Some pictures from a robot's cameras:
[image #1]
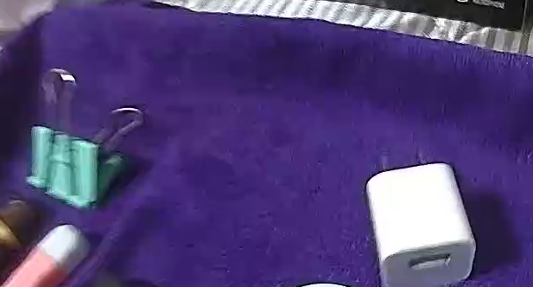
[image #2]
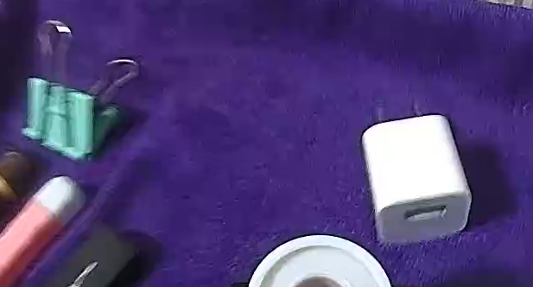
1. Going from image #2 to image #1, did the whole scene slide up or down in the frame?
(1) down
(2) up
1
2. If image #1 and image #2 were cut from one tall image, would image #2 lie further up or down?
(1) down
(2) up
1
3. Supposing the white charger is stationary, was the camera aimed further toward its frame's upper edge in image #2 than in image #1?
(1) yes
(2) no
2
